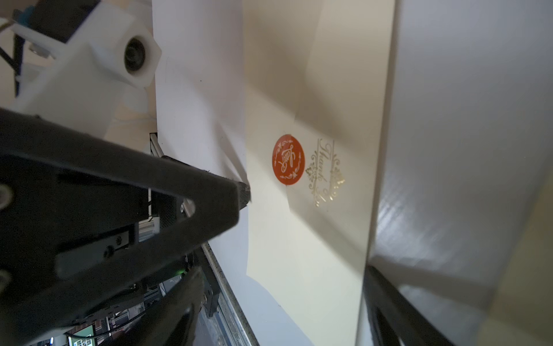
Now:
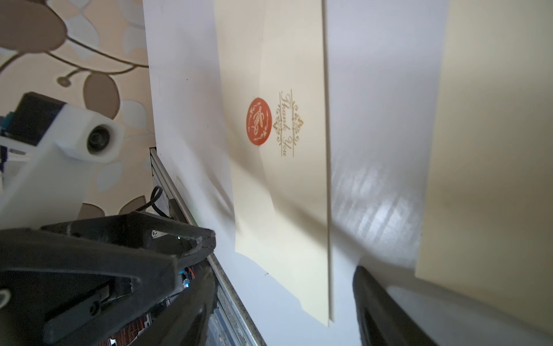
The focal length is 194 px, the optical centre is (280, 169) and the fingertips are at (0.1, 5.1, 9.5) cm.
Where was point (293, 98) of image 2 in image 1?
[335, 150]
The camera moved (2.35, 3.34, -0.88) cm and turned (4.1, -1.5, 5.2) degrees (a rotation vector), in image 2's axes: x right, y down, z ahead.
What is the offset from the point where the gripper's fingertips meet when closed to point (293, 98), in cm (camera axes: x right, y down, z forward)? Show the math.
Same point in image 1: (335, 150)
Lens distortion: small
Without the rotation = (335, 150) rotated by (-4.1, 1.5, -5.2) degrees = (339, 159)
Shift in y = 159 - 98 = 61 px
Pixels from centre = 159 - 169 = -10 px
Depth = (focal length * move down - pixels from centre * move ahead) / shift = (194 * 3.34 - (-10) * (-0.88)) / 61 = (647.96 - 8.8) / 61 = 639.16 / 61 = 10.5 cm
Right of the camera: about 0.7 cm
Down from the camera: about -3.6 cm
From the fingertips = (right, down, depth) - fingertips = (0.7, -3.6, 10.5) - (0.1, 5.1, 9.5) = (0.6, -8.7, 1.0) cm
Between the fingers? no
